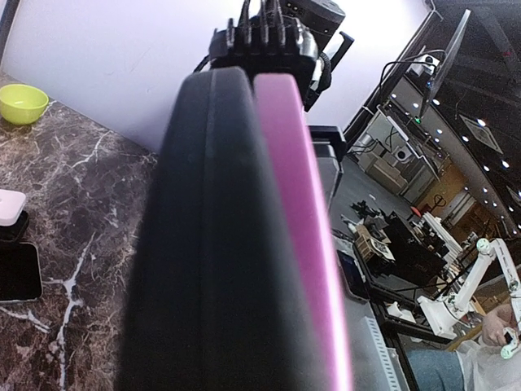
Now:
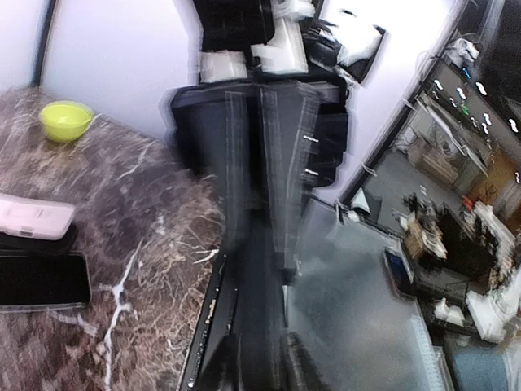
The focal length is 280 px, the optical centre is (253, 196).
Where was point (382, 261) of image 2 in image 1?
[335, 260]
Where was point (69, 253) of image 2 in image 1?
[20, 242]
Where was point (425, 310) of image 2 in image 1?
[378, 309]
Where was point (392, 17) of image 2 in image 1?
[361, 26]
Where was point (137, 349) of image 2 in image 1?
[92, 347]
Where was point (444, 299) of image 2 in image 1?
[395, 303]
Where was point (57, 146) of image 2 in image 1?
[12, 128]
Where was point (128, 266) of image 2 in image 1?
[80, 259]
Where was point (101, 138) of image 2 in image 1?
[56, 125]
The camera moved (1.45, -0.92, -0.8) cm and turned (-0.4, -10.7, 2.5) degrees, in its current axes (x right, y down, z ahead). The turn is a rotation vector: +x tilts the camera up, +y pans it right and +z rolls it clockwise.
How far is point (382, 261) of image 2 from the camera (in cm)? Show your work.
Match in image 1: (335, 260)
Lens distortion: too large to triangulate
Estimated depth ≈ 67.2 cm
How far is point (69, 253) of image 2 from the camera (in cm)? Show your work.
Match in image 1: (20, 242)
Lens distortion: too large to triangulate
Estimated depth ≈ 29.6 cm
